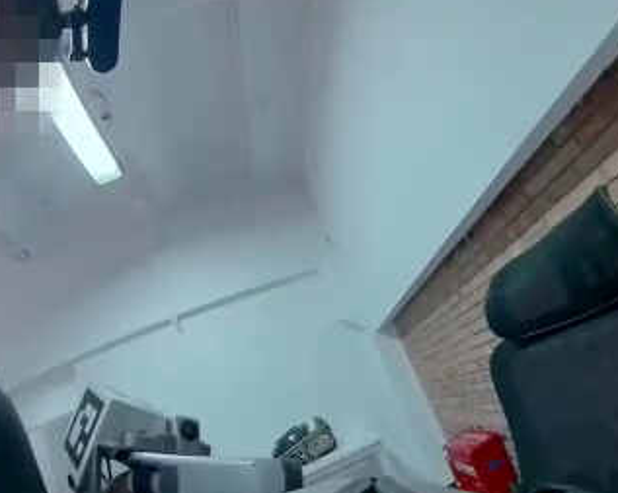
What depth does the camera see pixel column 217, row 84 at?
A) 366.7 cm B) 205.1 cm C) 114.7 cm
B
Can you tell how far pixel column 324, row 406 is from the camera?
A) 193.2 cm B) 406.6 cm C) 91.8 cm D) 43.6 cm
A
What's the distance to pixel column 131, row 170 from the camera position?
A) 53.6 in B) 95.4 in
B
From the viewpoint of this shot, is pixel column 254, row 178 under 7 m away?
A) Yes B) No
A
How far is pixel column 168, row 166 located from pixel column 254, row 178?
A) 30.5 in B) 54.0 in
A
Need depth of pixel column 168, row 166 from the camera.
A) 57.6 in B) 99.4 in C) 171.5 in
B
